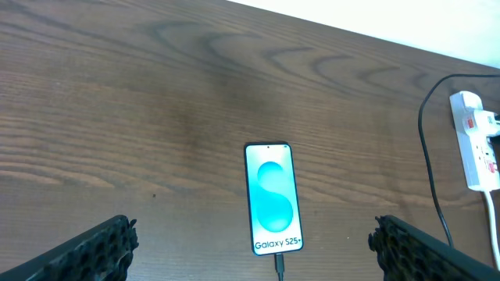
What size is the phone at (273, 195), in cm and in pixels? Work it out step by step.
Actual span ≈ 15.7 cm
Opposite edges: (269, 143), (278, 252)
Span in the image = √((278 - 269)² + (252 - 143)²) = 109 px
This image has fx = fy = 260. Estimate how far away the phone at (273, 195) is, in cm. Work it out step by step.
Depth = focal length × actual span / span in the image = 260 × 15.7 / 109 = 37.4 cm
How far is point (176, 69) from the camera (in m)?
0.396
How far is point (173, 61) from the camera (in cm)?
39.8
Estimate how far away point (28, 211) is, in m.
0.295
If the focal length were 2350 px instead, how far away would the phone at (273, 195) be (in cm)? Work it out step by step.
Depth = focal length × actual span / span in the image = 2350 × 15.7 / 109 = 338.5 cm
